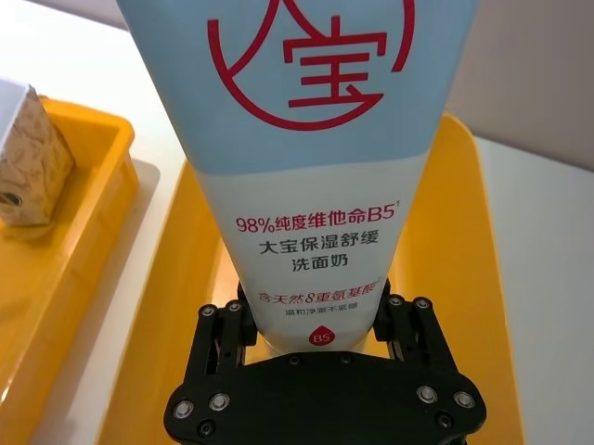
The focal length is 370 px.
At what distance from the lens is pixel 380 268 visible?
0.12 m

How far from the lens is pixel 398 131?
78 millimetres

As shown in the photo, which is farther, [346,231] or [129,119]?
[129,119]

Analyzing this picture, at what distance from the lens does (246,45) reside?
62 millimetres

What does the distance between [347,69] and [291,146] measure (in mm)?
19

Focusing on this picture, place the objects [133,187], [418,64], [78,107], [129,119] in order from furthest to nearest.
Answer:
[129,119] > [133,187] > [78,107] > [418,64]

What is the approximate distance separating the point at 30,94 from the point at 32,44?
0.21m

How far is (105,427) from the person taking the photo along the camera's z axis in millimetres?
156

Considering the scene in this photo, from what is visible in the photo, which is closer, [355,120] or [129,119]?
[355,120]

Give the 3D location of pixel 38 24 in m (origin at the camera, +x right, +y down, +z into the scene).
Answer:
(-0.292, -0.222, 0.406)

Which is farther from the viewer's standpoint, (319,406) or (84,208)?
(84,208)

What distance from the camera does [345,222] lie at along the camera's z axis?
97 mm

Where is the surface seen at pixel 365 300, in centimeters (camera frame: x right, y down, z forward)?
(2.3, 2.8, 12.8)

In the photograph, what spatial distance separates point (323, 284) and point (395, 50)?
72mm

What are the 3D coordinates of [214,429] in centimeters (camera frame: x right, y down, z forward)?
(-2.3, 5.8, 10.0)

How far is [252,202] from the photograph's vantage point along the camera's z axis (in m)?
0.09

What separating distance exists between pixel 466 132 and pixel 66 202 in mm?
335

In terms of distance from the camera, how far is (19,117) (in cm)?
23.3

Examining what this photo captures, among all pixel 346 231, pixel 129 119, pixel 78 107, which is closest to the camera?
pixel 346 231

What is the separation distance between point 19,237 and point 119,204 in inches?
3.35

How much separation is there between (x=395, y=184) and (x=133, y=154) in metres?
0.33

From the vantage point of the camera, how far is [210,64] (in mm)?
64

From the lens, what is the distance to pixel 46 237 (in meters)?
0.30
